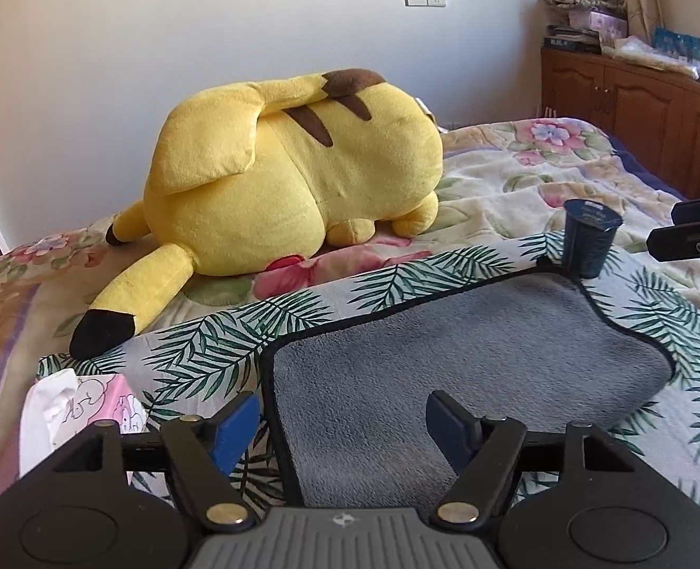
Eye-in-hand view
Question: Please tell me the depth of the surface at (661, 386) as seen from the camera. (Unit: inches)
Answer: Roughly 8.4 in.

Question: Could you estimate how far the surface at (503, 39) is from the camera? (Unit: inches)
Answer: Roughly 52.7 in.

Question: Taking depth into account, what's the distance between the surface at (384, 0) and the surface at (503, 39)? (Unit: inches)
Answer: Roughly 21.6 in.

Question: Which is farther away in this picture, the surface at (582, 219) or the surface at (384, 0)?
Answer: The surface at (384, 0).

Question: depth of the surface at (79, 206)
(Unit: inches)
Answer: Roughly 49.4 in.

